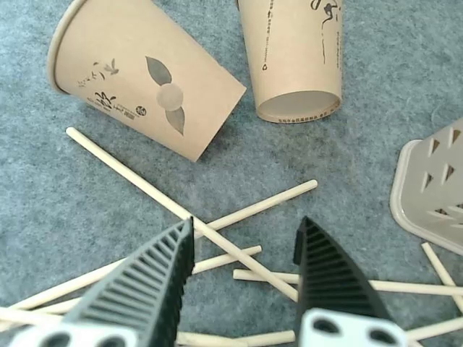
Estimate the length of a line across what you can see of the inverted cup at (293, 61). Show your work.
Real span ≈ 5.1 cm
Edge pixels: (248, 61), (341, 61)
Span in pixels = 341 − 248 = 93 px
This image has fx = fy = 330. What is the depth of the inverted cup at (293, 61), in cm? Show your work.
Depth = focal length × real span ÷ span in pixels = 330 × 5.1 ÷ 93 = 18.1 cm
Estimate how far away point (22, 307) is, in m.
0.160
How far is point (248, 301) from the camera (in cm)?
17.9
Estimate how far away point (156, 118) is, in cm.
15.7
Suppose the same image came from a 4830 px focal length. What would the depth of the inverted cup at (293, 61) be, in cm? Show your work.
Depth = focal length × real span ÷ span in pixels = 4830 × 5.1 ÷ 93 = 264.9 cm
